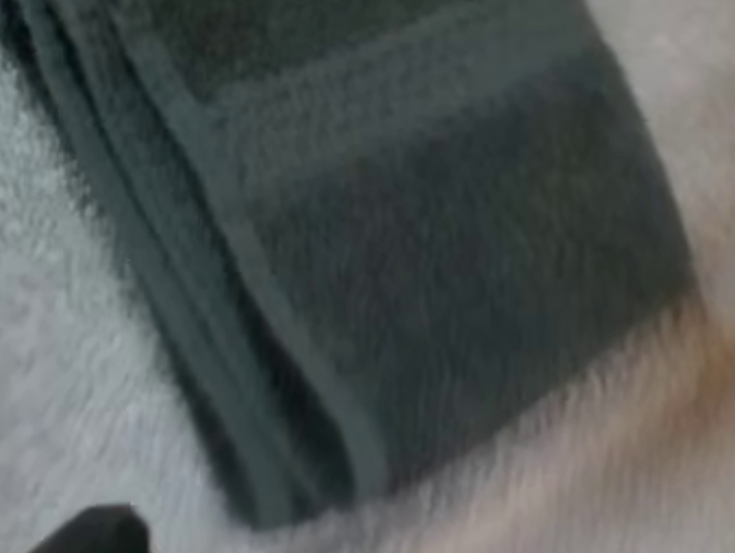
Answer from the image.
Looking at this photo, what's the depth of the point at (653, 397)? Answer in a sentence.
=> It's about 0.370 meters away.
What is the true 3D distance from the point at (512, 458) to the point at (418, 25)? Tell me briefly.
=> Somewhere around 0.114 meters.
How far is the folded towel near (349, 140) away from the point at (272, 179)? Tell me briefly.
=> Around 0.025 meters.
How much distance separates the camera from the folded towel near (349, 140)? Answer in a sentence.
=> The depth is 0.326 meters.
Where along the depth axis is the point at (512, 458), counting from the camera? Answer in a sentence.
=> The camera is 0.335 meters from the point at (512, 458).
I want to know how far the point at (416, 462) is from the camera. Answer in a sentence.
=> I'd estimate 0.318 meters.
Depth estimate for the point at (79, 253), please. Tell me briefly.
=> Roughly 0.282 meters.
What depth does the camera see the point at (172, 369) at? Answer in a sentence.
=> That's 0.288 meters.
